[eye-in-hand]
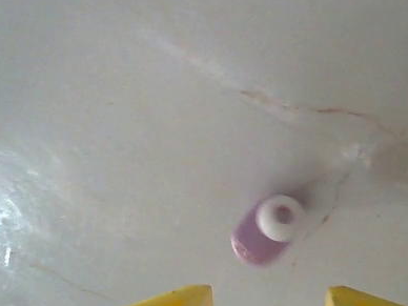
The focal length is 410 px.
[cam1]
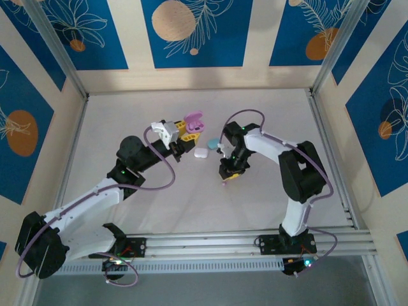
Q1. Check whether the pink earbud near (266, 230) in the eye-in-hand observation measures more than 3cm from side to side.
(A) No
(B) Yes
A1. A

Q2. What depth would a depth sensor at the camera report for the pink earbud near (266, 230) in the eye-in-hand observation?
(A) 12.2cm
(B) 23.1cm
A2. A

